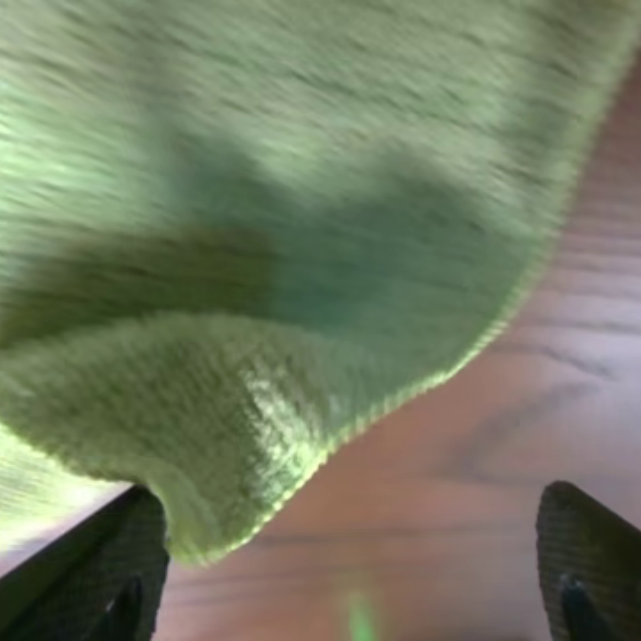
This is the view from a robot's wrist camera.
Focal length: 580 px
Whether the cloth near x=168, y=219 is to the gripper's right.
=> No.
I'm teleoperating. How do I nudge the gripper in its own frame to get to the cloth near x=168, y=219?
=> 3.7 cm to the left / 4.0 cm up / 4.6 cm forward.
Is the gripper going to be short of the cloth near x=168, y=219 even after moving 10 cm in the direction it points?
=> No.
